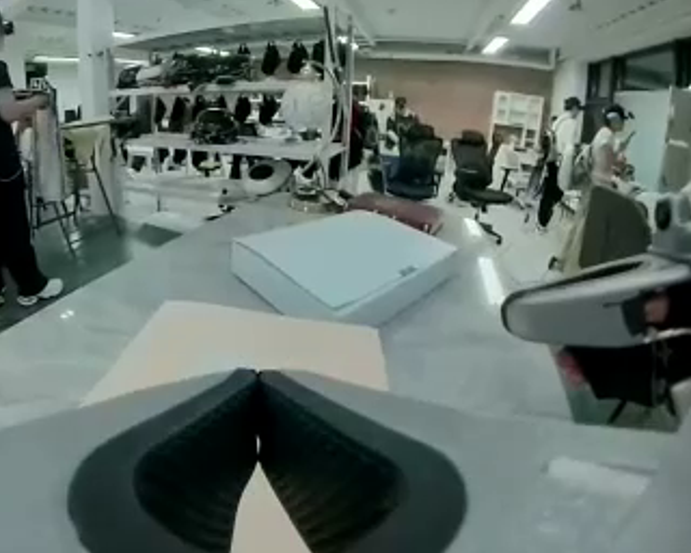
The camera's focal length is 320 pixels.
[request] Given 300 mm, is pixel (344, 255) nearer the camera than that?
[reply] no
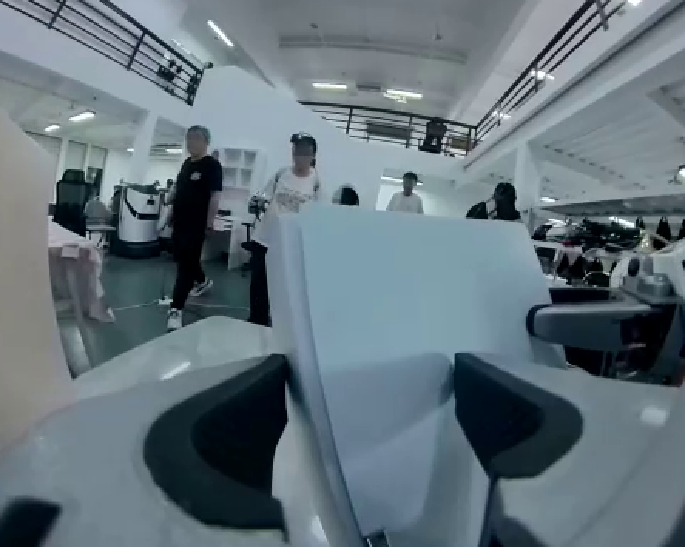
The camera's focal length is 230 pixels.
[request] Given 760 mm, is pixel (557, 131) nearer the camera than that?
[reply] no
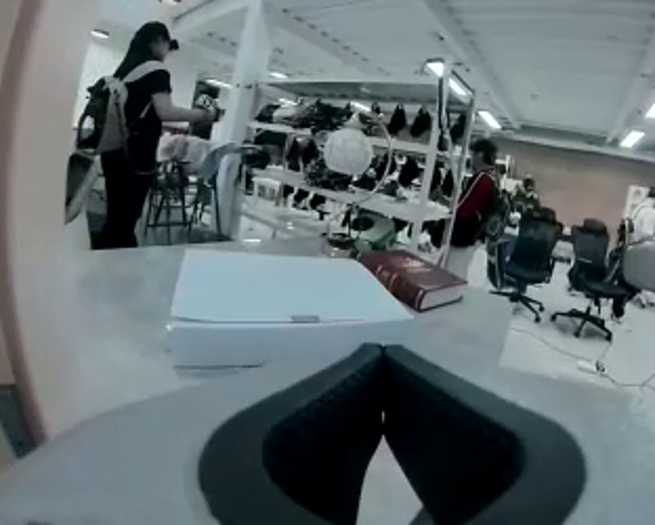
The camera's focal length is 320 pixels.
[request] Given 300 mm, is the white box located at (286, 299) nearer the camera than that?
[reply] no
